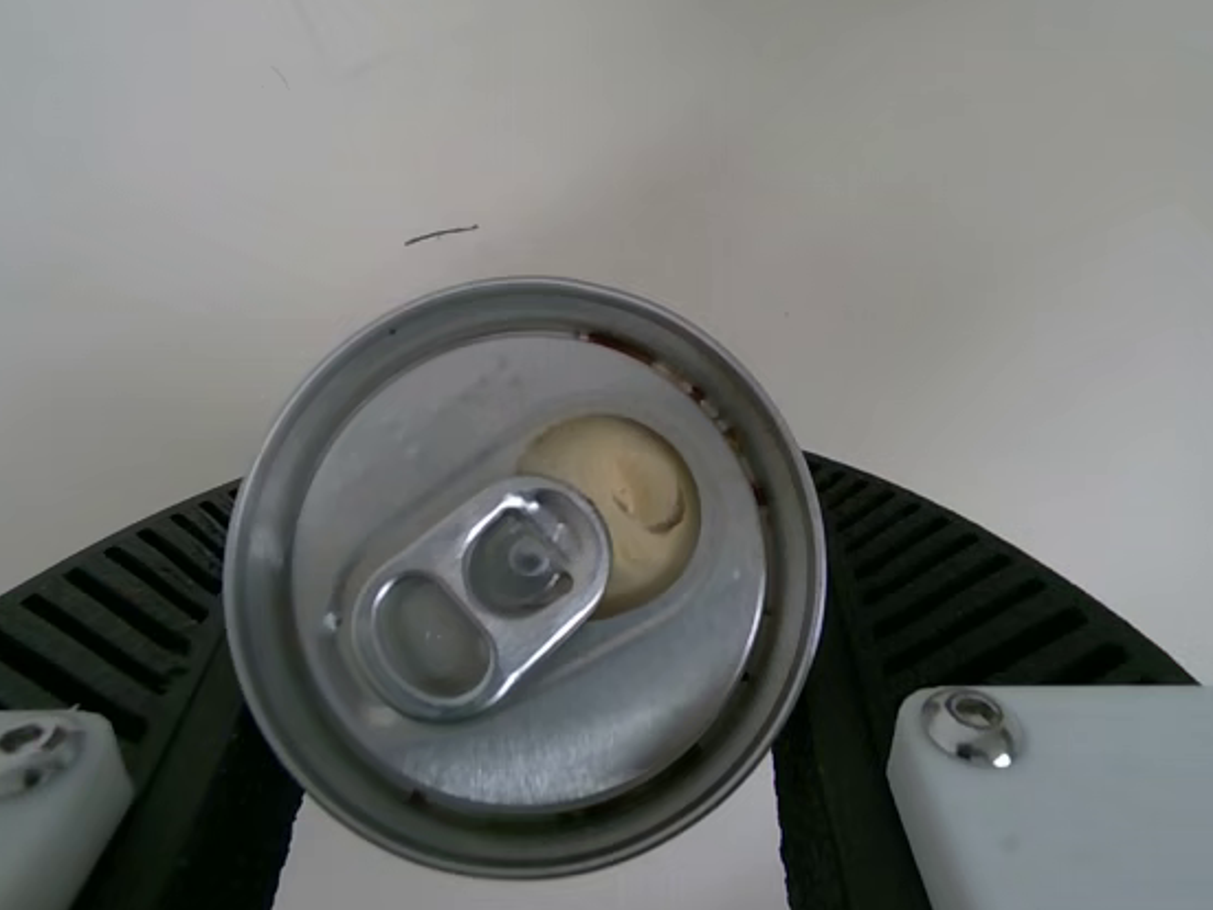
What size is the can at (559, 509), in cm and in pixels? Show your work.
Physical span ~ 6.0 cm
Edges: (390, 849), (660, 309)
Span in pixels = sqrt((660 - 390)**2 + (849 - 309)**2) = 604 px
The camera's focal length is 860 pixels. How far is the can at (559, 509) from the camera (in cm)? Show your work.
Distance = focal length * physical span / span in pixels = 860 * 6.0 / 604 = 8.5 cm
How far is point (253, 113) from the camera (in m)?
0.268
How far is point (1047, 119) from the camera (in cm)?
29.3
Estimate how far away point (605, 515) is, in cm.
8.9
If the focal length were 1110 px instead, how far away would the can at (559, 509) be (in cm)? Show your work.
Distance = focal length * physical span / span in pixels = 1110 * 6.0 / 604 = 11.0 cm
